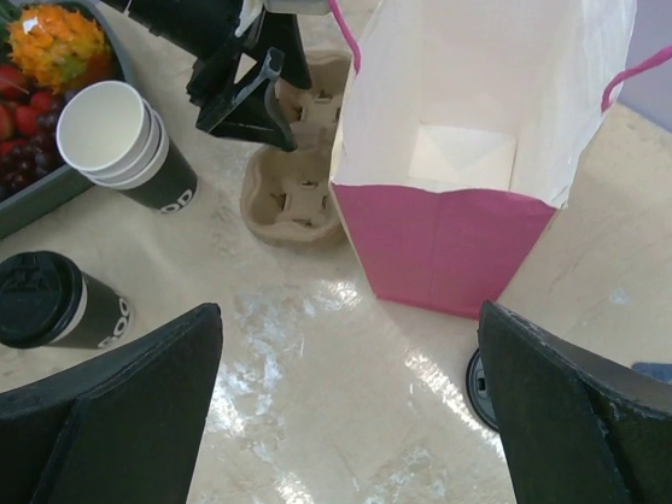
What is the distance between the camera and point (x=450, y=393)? ~43.8 centimetres.
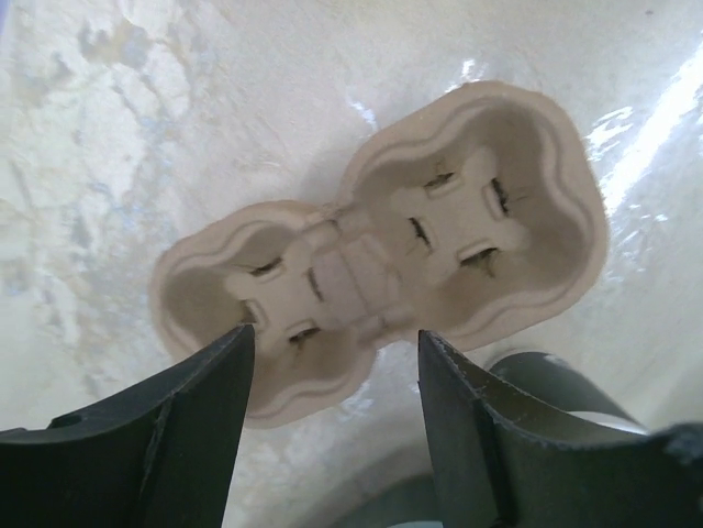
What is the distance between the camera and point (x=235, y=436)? ~12.3 centimetres.
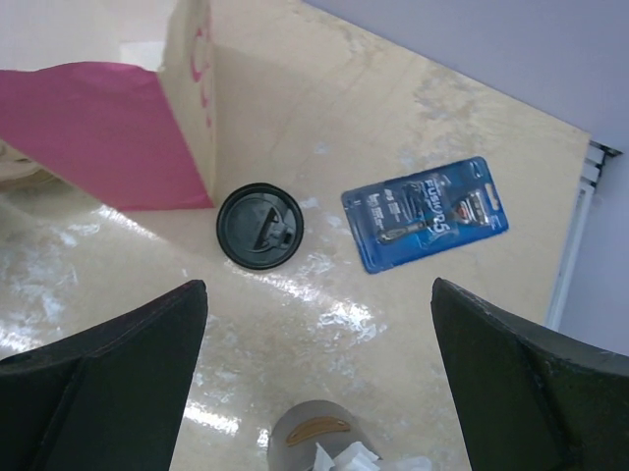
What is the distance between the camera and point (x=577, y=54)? ~42.9 centimetres.
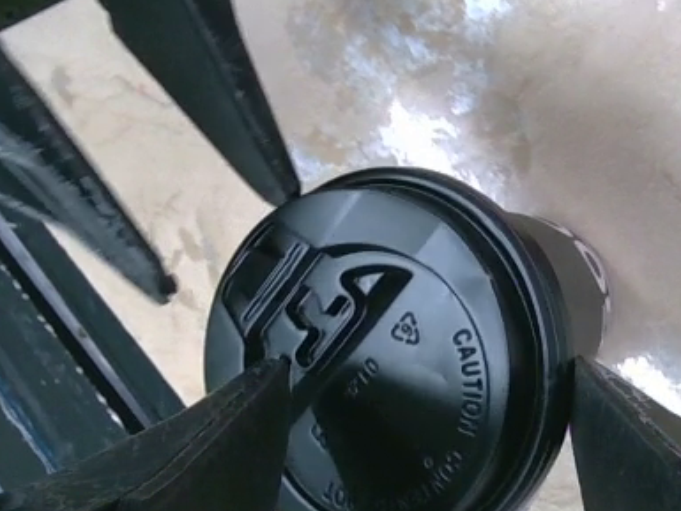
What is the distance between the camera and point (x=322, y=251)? ~15.5 centimetres.
